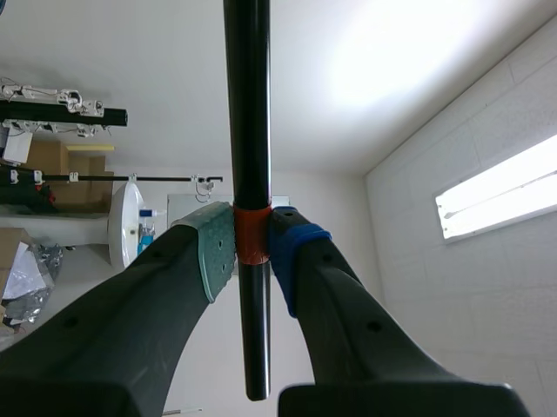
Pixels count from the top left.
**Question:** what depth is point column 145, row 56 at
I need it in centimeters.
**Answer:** Approximately 152.2 centimeters.

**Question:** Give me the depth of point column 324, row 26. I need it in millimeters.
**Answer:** Approximately 1445 millimeters.

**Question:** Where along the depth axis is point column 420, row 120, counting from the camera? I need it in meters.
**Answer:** Approximately 2.265 meters.

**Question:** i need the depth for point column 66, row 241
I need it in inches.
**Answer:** Approximately 83.9 inches.

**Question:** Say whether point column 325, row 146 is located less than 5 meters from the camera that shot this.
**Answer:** Yes.

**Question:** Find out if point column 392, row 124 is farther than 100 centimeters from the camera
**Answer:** Yes.

